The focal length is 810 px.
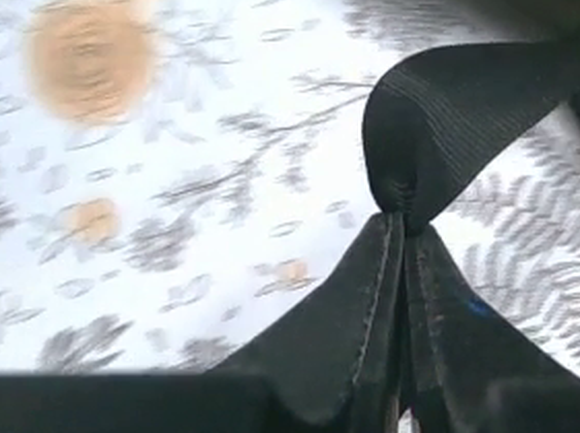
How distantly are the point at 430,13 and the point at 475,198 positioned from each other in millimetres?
62

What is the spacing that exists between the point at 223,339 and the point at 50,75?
10.2 centimetres

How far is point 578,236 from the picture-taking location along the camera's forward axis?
257 millimetres

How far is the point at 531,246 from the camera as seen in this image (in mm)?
260

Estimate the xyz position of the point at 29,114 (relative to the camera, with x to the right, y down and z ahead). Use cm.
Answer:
(-8.2, -3.3, 27.0)

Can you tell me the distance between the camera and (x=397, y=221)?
13.6 centimetres

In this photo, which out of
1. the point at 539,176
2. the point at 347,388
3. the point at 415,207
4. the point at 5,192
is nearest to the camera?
the point at 347,388

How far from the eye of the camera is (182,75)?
10.32 inches

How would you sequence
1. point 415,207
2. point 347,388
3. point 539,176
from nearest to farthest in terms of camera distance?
point 347,388 → point 415,207 → point 539,176

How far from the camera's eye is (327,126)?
0.853 ft

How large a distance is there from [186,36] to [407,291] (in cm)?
17.4

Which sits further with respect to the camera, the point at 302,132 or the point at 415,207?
the point at 302,132

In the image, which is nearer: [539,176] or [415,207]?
[415,207]

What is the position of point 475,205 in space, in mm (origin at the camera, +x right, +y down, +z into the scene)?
(61, -4, 259)

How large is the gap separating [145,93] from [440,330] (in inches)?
7.56

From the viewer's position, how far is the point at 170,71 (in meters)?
0.262

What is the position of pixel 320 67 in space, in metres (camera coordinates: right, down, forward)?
(0.010, -0.048, 0.257)

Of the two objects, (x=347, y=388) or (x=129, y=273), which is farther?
(x=129, y=273)

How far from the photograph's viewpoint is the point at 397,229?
0.438 feet

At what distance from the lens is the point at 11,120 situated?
10.67 inches

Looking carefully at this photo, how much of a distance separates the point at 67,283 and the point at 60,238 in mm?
15

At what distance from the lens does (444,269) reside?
11.4 cm
